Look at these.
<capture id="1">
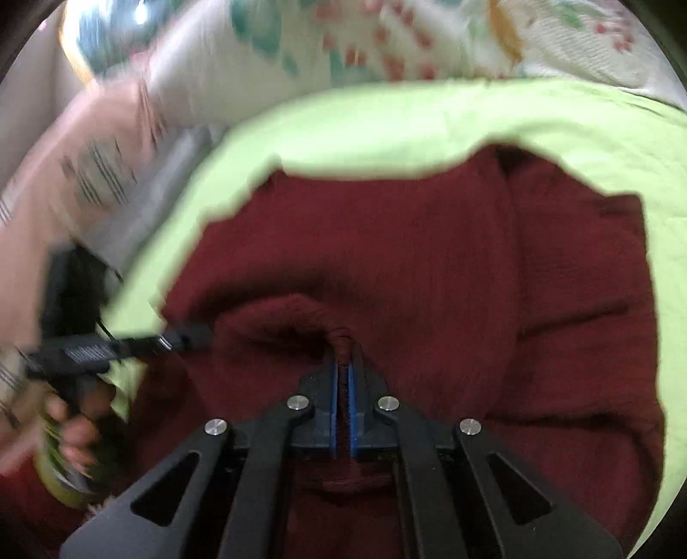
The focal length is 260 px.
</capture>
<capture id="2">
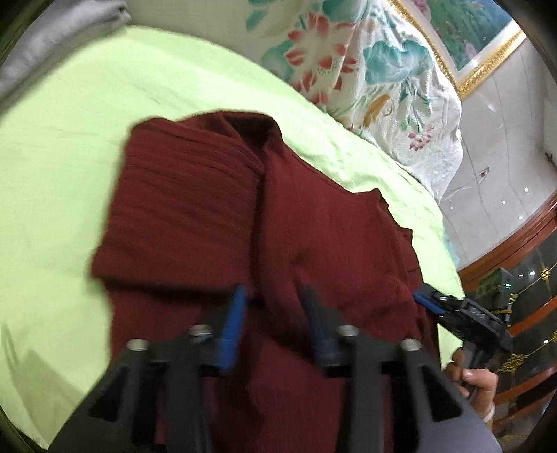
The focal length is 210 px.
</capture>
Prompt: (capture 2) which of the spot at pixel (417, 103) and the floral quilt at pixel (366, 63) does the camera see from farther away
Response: the spot at pixel (417, 103)

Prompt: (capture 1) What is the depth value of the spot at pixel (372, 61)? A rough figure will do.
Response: approximately 30cm

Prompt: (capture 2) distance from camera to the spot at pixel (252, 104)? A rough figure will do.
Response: approximately 31cm

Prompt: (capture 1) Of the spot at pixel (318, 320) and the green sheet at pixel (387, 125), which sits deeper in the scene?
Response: the green sheet at pixel (387, 125)

